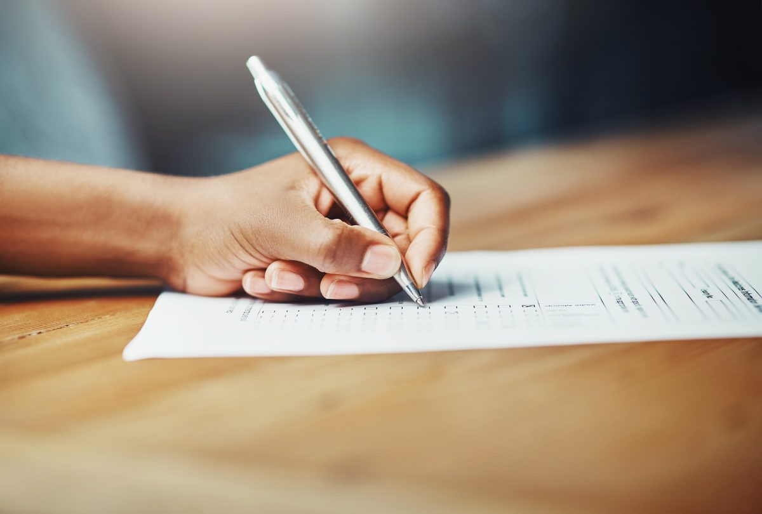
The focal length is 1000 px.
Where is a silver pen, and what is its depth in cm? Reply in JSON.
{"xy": [321, 156], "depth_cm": 43.5}
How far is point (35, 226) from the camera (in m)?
0.46
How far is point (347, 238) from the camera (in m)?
0.40
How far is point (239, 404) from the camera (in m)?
0.34
